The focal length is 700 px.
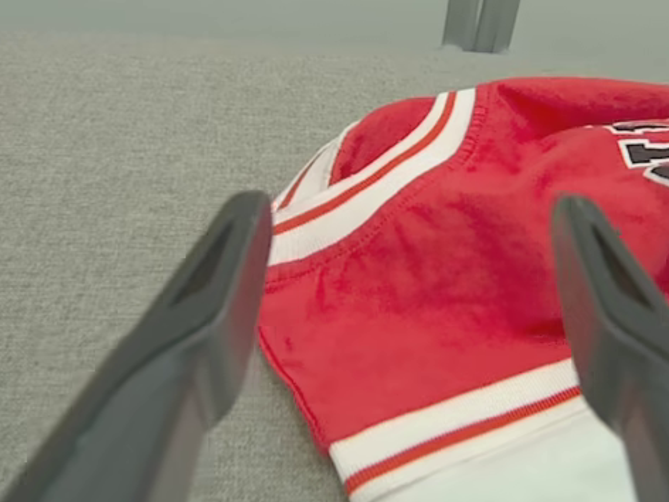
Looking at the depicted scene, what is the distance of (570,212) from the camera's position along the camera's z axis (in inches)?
3.74

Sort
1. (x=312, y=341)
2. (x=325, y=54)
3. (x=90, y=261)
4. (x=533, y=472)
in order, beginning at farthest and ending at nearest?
1. (x=325, y=54)
2. (x=90, y=261)
3. (x=312, y=341)
4. (x=533, y=472)

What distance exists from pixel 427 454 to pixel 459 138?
0.120m

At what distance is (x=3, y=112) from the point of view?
31.1 centimetres

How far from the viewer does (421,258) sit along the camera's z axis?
22.1cm

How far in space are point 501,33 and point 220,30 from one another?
292 mm

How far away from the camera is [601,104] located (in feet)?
0.883

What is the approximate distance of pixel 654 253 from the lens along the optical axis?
0.693ft

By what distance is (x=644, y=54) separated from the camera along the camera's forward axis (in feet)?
2.348

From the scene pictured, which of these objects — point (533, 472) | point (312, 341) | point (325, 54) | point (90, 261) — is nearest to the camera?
point (533, 472)

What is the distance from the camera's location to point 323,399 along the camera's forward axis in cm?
19.2

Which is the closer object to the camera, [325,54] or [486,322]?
[486,322]

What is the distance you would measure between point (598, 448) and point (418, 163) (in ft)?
0.358

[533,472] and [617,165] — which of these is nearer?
[533,472]

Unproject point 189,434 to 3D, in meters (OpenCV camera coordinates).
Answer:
(-0.015, 0.019, 0.077)

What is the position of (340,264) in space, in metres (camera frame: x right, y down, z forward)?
(0.003, 0.004, 0.223)

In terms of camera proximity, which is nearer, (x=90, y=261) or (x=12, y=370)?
(x=12, y=370)

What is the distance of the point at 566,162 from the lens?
0.228 metres

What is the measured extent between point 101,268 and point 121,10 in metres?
0.521

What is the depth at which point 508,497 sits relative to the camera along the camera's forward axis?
178 mm

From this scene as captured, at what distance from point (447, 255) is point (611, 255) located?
133 mm

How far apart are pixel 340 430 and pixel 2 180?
0.563ft

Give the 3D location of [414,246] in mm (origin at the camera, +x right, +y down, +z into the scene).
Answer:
(26, -2, 222)
